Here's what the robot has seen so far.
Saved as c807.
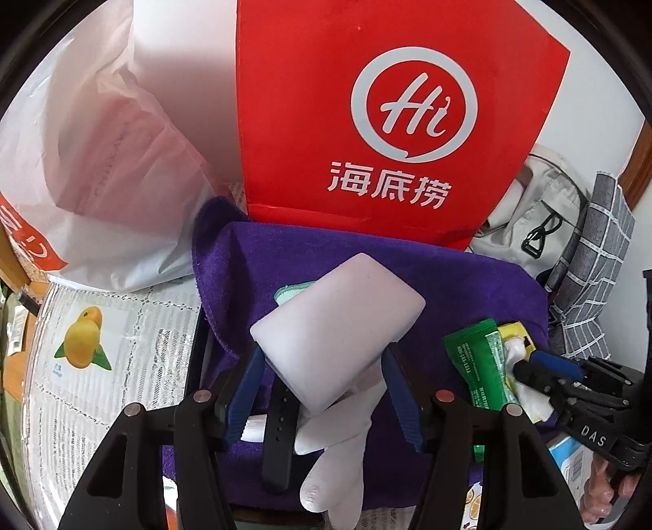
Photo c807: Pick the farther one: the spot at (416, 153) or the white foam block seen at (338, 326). the spot at (416, 153)
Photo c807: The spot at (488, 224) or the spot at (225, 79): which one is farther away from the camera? the spot at (488, 224)
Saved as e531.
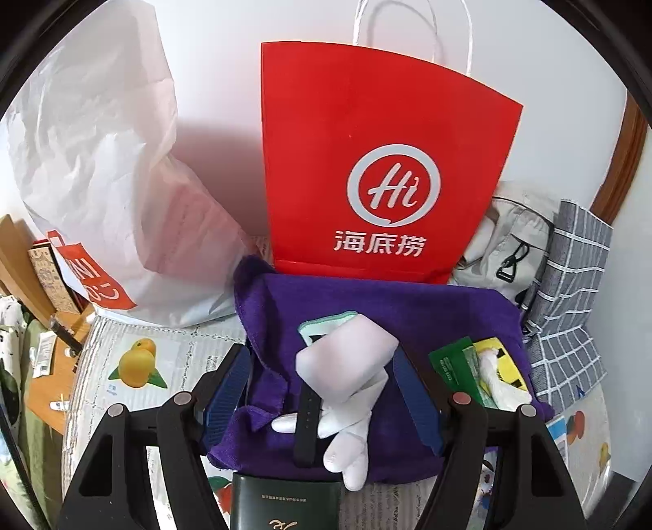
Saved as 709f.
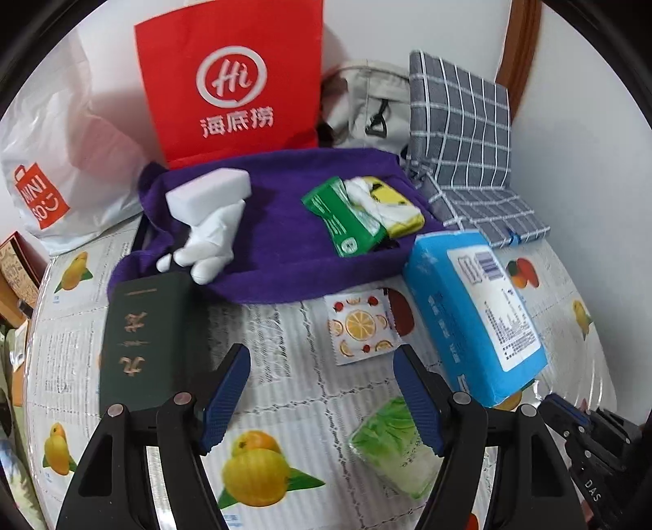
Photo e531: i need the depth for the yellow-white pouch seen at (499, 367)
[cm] 22.9 centimetres
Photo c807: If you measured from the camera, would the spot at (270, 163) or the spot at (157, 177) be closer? the spot at (157, 177)
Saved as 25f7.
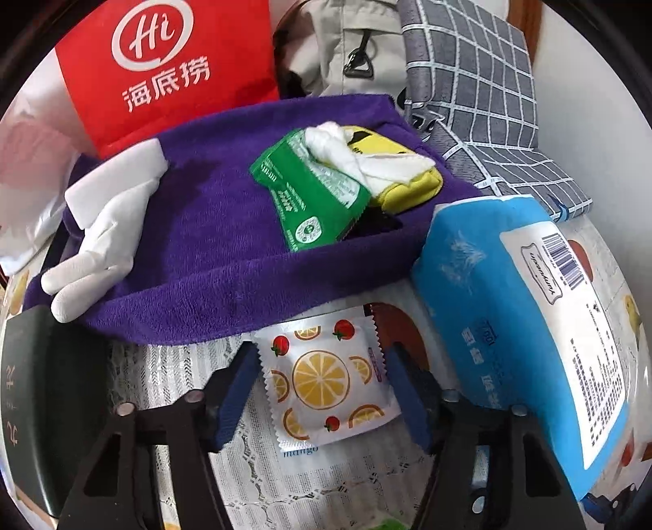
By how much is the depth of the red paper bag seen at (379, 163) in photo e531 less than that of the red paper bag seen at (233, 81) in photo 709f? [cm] 3.0 centimetres
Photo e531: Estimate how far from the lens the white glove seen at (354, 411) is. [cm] 18.4 centimetres
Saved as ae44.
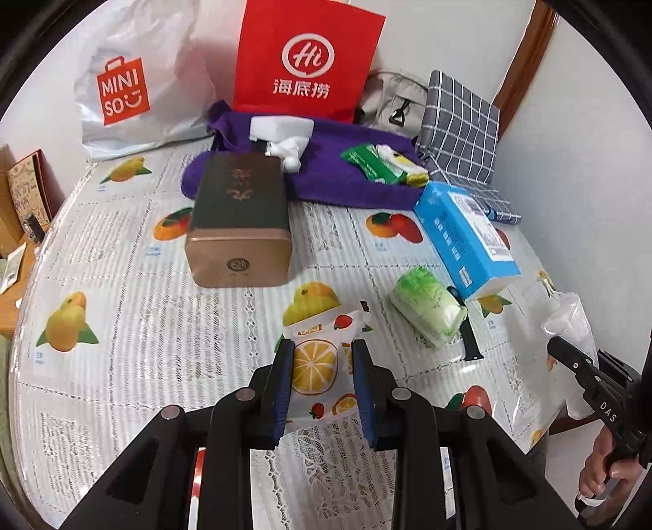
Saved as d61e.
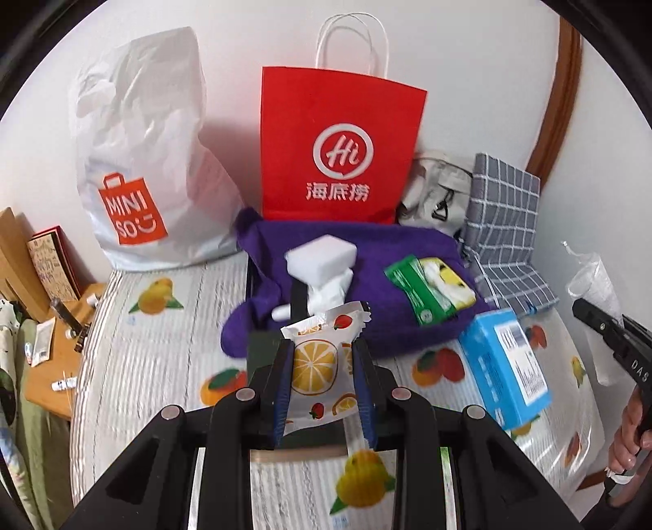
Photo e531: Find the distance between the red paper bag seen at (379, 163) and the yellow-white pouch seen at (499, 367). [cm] 26.0 centimetres
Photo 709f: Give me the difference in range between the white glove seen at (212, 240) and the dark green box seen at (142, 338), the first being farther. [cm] 7.0 centimetres
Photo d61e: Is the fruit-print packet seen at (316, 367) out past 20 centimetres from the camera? no
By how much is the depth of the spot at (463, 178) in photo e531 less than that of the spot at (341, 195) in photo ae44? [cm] 9.7 centimetres
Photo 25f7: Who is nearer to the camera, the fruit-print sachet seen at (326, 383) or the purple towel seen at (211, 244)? the fruit-print sachet
